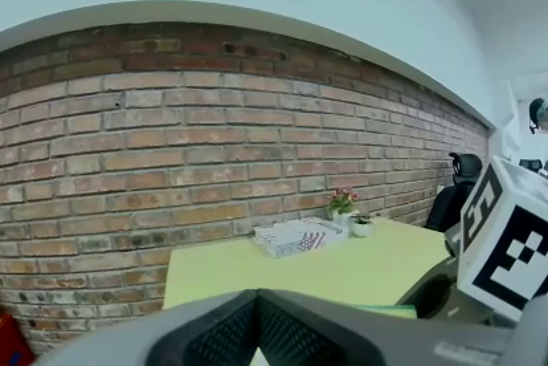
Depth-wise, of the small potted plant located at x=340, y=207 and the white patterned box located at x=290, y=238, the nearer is the white patterned box.
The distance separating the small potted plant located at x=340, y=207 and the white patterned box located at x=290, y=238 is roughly 8.8 inches.
